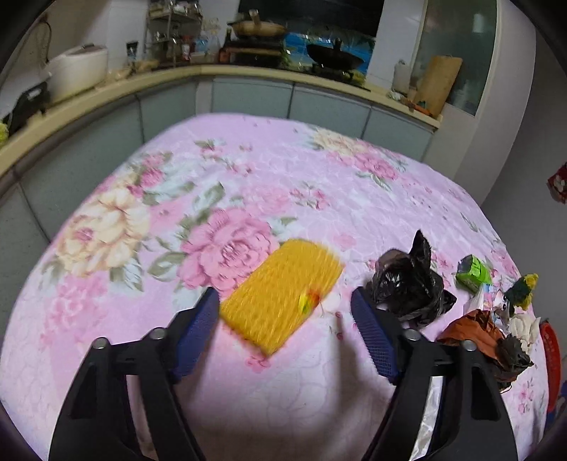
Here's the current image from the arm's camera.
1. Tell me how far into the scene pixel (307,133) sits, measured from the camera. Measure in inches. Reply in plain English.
The camera is 13.5 inches from pixel (307,133).
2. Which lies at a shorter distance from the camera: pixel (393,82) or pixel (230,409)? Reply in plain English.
The closer one is pixel (230,409).
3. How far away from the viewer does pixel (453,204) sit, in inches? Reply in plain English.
About 11.5 inches from the camera.
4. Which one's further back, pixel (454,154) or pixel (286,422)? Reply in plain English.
pixel (454,154)
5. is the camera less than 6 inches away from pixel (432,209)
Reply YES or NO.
NO
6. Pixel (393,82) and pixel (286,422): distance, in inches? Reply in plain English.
My estimate is 66.2 inches.
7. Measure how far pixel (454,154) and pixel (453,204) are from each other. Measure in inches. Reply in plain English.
Just about 27.6 inches.
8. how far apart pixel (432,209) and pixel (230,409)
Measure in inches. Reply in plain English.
About 12.9 inches, straight-line.
